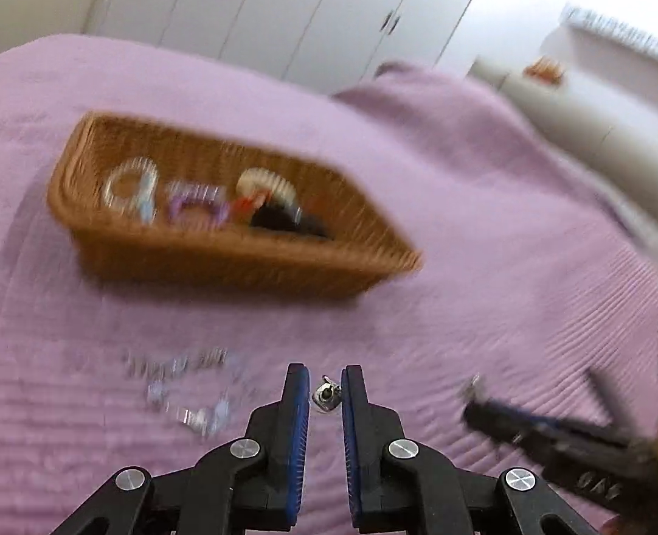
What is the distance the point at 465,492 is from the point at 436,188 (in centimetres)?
95.8

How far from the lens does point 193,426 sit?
0.560ft

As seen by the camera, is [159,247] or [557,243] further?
[557,243]

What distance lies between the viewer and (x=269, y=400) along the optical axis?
208mm

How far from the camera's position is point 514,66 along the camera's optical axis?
179.5cm

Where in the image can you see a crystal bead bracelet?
[190, 391]

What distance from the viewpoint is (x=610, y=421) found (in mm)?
375

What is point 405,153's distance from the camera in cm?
118.7

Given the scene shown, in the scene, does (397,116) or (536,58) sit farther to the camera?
(536,58)

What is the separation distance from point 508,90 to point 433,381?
6.073 feet

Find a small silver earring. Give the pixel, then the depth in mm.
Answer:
(327, 392), 128 mm

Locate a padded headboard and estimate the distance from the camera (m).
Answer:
[640,178], 1.055 m

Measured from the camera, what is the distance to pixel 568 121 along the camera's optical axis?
1337 mm

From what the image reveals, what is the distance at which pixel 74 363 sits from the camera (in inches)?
6.34

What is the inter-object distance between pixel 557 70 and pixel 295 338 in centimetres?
205.4

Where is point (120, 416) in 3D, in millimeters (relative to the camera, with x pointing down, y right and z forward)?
(73, -103, 154)

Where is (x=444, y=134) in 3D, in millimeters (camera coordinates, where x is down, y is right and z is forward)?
(-472, 408, 1234)

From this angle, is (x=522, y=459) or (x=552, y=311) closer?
(x=522, y=459)

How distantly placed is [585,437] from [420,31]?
8.510 feet

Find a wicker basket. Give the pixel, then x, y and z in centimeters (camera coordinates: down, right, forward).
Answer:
(239, 260), at (-0.4, -5.7, 23.3)

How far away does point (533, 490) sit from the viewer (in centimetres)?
5.6
